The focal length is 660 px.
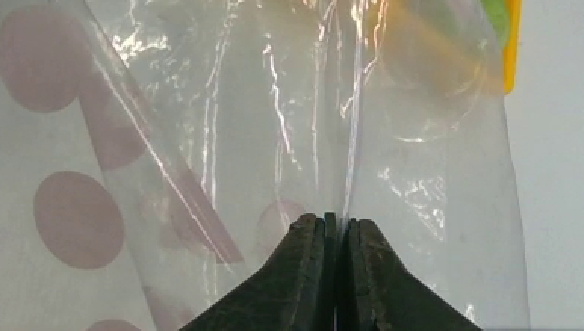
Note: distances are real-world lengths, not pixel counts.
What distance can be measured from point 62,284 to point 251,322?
17.2cm

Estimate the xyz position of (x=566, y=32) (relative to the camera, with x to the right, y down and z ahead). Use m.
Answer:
(0.349, -0.169, 0.804)

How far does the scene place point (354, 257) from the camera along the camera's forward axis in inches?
4.47

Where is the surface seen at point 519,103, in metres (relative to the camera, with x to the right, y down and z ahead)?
(0.250, -0.068, 0.702)

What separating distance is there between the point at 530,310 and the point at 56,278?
49.6 cm

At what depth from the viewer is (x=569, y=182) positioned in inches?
28.16

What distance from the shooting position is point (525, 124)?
27.47 inches

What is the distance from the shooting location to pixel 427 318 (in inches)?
3.47

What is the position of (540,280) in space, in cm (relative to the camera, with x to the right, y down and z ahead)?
(24.8, 11.4, 63.6)

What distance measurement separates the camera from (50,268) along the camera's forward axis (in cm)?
24.3

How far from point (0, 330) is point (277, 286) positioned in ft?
0.581

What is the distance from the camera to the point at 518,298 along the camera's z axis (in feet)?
1.965

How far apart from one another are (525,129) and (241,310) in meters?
0.659

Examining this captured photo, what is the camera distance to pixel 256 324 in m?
0.088

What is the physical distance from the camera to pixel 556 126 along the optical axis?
0.732m

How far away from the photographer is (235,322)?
0.088m
